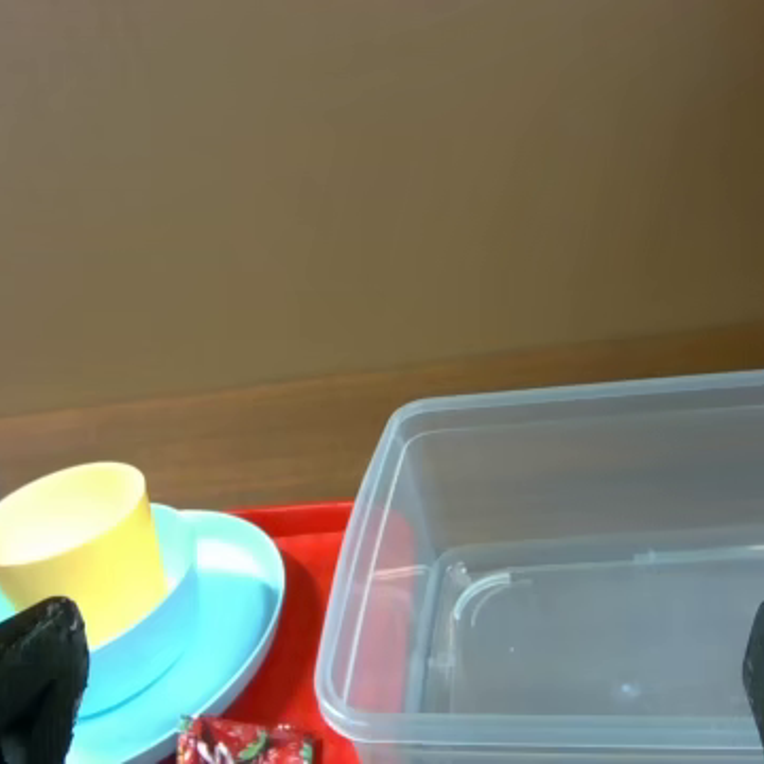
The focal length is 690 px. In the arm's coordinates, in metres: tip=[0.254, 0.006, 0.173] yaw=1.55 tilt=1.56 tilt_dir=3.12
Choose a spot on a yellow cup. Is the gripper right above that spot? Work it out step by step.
Yellow cup: at (66, 537)
Where the gripper would land: below the image
Gap right in the image ≈ -0.177 m
Gap up in the image ≈ 0.180 m
Image right, in the arm's axes = (cos(yaw), sin(yaw)) = (cos(1.55), sin(1.55)) = (0.021, 1.000)
Image up, in the arm's axes = (-sin(yaw), cos(yaw)) = (-1.000, 0.021)
Move = gap right × image right + gap up × image up = -0.177 × (0.021, 1.000) + 0.180 × (-1.000, 0.021) = (-0.184, -0.173) m
Goal = tip + move = (0.254, 0.006) + (-0.184, -0.173) = (0.070, -0.167) m
Length of the move = √((-0.184)² + (-0.173)²) = 0.253 m
Lined up (within 0.02 m)? 0.253 ≥ 0.02, so no
